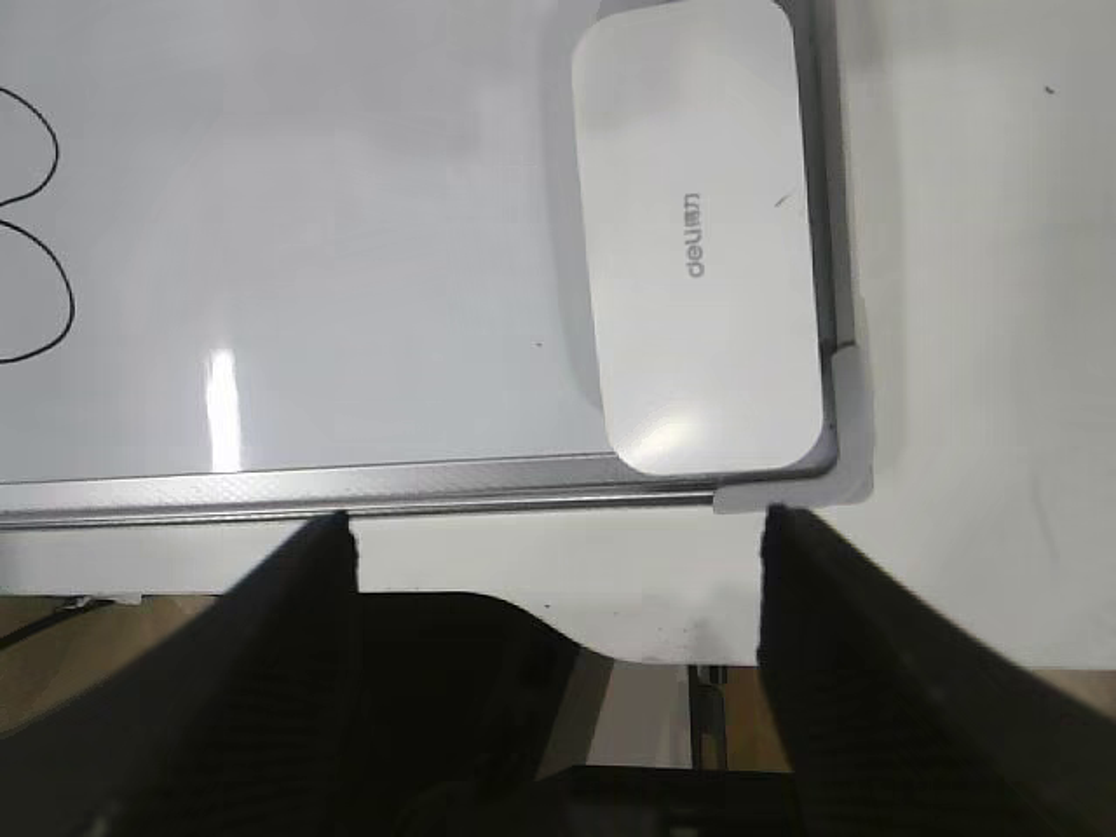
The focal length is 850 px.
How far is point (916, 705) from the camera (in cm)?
7.5
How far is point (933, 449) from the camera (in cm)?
27.5
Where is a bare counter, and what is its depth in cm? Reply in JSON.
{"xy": [994, 349], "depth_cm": 26.9}
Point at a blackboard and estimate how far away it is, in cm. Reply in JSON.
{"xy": [351, 494], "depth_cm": 30.4}
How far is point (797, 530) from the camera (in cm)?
10.8
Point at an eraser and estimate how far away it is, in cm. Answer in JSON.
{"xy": [701, 236], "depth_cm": 24.3}
